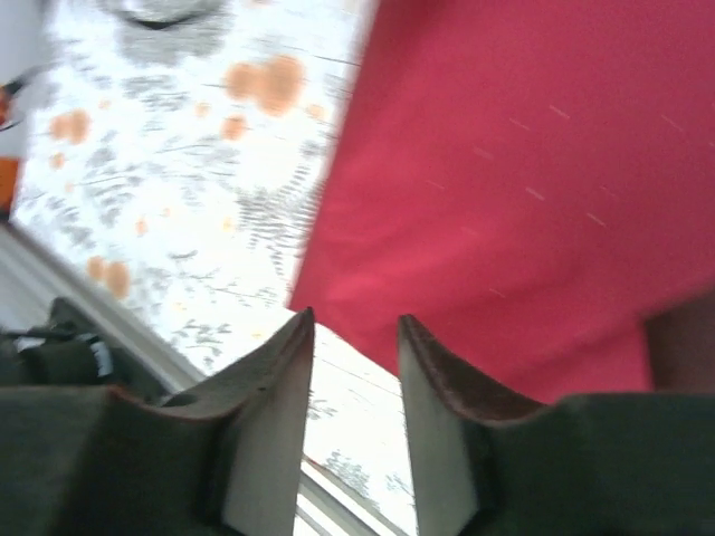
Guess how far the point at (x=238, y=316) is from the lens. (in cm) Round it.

Around 37cm.

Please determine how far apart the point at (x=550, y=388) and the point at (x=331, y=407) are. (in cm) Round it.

My estimate is 16cm.

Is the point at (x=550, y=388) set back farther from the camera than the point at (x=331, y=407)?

No.

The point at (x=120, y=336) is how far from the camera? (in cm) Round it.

Looks like 45cm.

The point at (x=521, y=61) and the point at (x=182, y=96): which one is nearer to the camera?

The point at (x=521, y=61) is closer to the camera.

